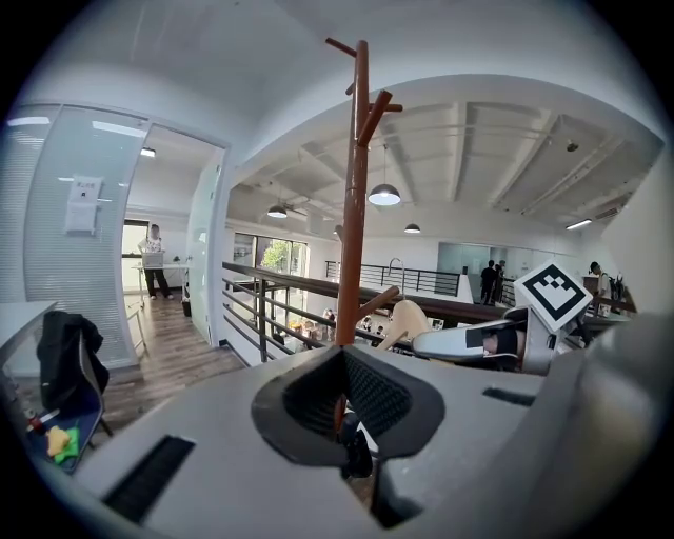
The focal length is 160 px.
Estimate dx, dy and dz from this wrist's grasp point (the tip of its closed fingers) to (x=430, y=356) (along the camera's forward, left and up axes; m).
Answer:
(0.023, -0.083, -0.034)

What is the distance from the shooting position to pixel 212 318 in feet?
4.84

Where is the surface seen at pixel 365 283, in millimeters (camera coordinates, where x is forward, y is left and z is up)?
(6385, -1139, -647)

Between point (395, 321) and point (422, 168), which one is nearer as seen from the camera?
point (395, 321)

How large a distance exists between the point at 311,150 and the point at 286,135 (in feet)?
7.15

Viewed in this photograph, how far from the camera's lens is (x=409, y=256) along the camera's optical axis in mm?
5495

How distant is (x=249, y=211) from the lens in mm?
4145

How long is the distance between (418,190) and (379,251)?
2611 mm

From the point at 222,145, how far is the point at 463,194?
6157mm

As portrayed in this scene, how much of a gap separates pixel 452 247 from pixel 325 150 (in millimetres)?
4918

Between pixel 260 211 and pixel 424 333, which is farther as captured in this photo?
pixel 260 211

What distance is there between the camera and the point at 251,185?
4.05 meters

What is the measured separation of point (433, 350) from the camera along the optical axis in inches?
5.24

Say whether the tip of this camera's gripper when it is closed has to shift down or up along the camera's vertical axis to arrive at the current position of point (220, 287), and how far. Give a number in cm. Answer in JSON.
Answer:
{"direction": "down", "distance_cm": 17.4}

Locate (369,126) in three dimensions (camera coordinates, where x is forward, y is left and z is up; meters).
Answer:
(0.193, -0.047, 0.215)

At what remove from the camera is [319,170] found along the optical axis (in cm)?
346.1

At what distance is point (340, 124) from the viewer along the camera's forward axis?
955 millimetres

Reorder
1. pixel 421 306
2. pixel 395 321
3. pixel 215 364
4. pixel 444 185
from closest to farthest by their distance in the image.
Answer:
pixel 395 321, pixel 421 306, pixel 215 364, pixel 444 185

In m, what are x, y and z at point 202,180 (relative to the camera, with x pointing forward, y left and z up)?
(1.721, 1.958, 1.269)

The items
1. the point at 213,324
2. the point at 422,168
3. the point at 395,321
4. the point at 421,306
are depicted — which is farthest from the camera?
the point at 422,168

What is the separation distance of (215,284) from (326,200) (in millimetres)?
4390

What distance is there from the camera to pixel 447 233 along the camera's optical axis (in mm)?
4728

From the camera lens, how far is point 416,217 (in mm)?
5155

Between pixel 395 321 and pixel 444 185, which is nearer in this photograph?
pixel 395 321

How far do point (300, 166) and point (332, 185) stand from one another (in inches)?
44.82

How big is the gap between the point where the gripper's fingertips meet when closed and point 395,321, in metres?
0.14

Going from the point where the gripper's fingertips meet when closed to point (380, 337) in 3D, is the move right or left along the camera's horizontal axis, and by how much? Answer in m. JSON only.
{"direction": "right", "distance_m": 0.201}
